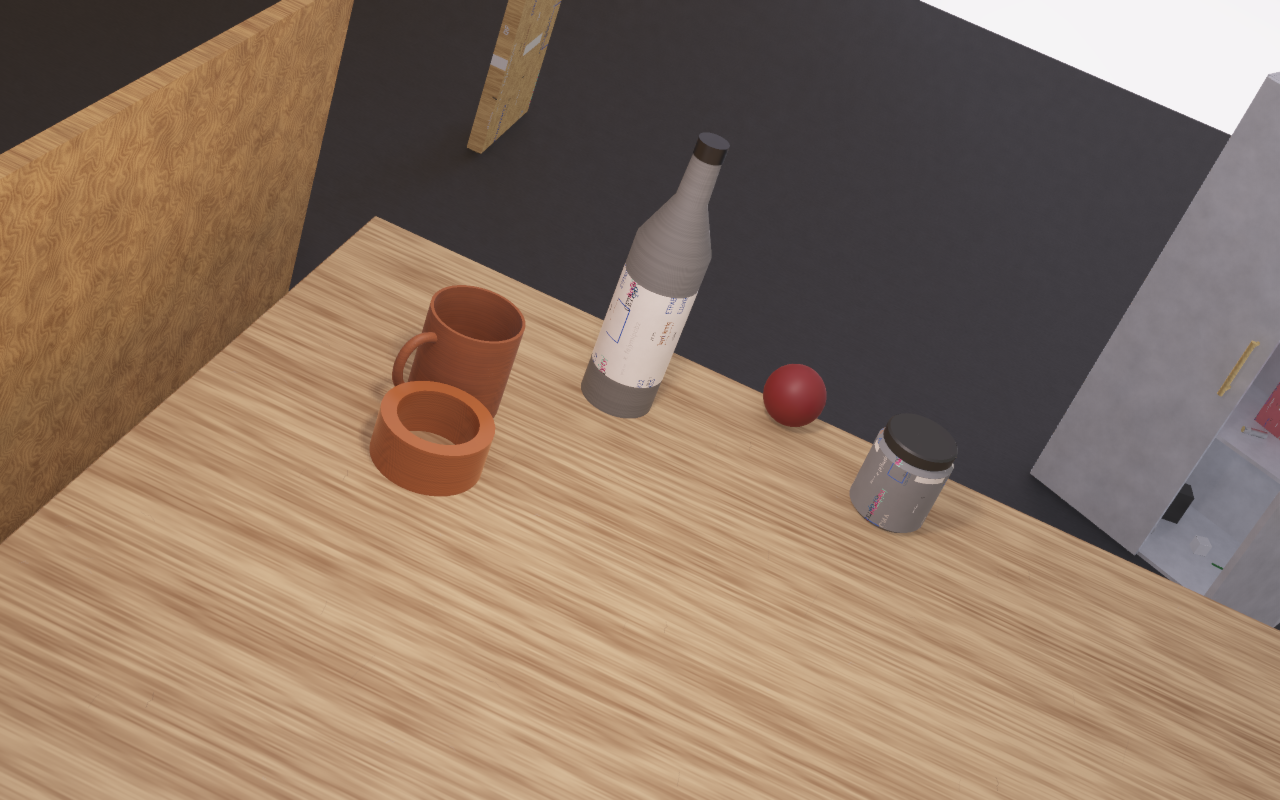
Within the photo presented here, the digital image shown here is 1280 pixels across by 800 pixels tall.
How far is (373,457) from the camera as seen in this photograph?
1391 mm

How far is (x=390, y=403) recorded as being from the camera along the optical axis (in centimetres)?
138.9

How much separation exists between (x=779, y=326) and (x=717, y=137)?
2032 millimetres

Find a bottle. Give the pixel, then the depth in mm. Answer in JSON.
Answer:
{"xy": [655, 292], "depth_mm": 1481}

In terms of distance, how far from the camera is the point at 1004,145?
4.752 meters

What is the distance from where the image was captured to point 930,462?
1503mm

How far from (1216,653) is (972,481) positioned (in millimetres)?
1638

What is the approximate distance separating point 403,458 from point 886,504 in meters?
0.484

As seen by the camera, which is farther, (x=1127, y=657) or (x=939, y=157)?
(x=939, y=157)

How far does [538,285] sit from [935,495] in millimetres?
1839

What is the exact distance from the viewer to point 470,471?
138.6cm

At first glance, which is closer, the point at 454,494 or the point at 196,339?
the point at 454,494

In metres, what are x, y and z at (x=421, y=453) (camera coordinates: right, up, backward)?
(-0.190, -0.046, -1.354)

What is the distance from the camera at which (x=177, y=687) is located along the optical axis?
112.8cm

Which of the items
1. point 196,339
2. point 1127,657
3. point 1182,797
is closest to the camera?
point 1182,797

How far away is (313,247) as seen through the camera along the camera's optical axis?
3119 mm

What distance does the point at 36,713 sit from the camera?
1.073 meters

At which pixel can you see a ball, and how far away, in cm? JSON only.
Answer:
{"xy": [794, 395], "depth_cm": 160.7}

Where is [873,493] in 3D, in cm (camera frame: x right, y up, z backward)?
(23.1, -9.2, -153.9)
